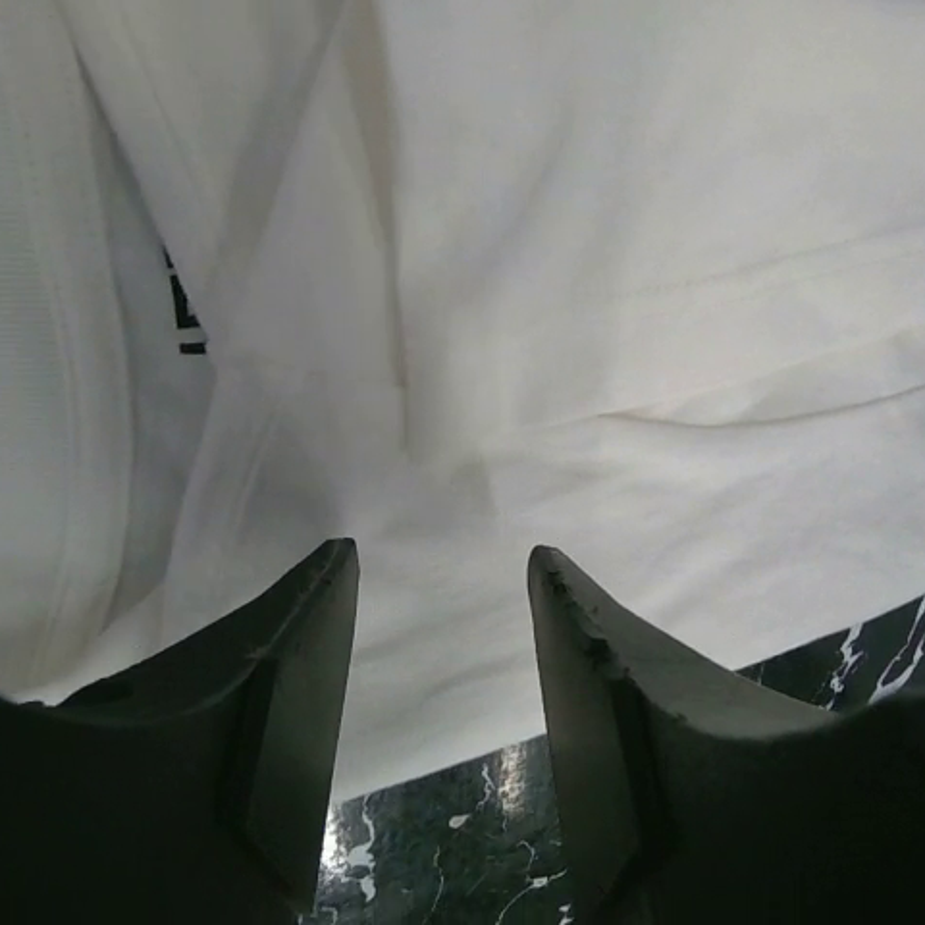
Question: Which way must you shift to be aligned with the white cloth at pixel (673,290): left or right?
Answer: right

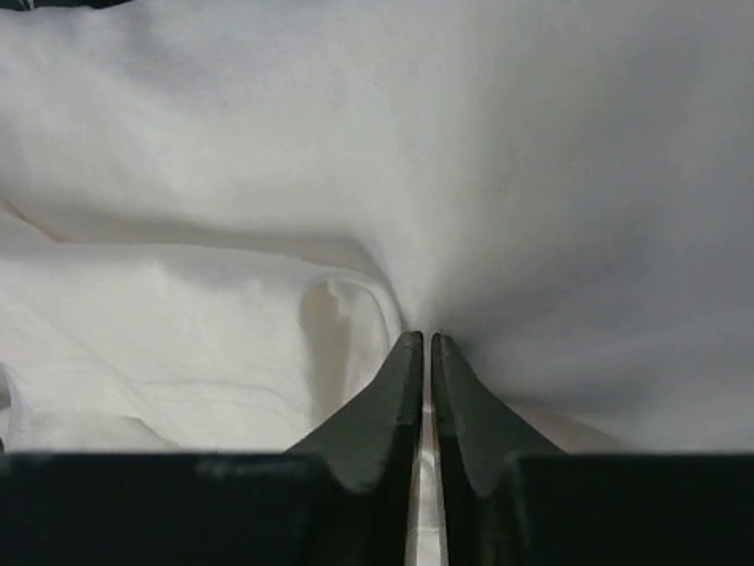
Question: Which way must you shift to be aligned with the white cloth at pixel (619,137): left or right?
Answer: right

